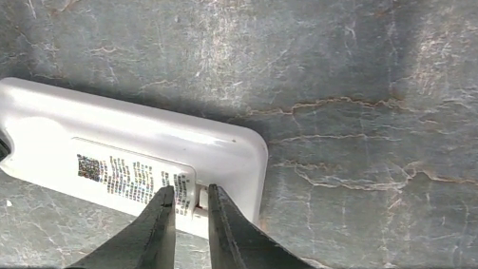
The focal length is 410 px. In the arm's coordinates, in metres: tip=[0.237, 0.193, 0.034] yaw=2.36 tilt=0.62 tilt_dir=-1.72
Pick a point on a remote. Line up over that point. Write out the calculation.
Remote: at (127, 142)
Going straight down, the gripper lands at: (199, 186)
Error right in the picture ≈ -0.031 m
Error up in the picture ≈ 0.013 m
Picture right, in the arm's axes = (cos(yaw), sin(yaw)) = (cos(2.36), sin(2.36)) = (-0.710, 0.704)
Picture up, in the arm's axes = (-sin(yaw), cos(yaw)) = (-0.704, -0.710)
Move = error right × picture right + error up × picture up = -0.031 × (-0.710, 0.704) + 0.013 × (-0.704, -0.710) = (0.013, -0.031) m
Target = tip + move = (0.237, 0.193) + (0.013, -0.031) = (0.250, 0.162) m
Length of the move = √(0.013² + (-0.031)²) = 0.034 m
Lined up to begin with (within 0.02 m)? 0.034 ≥ 0.02, so no
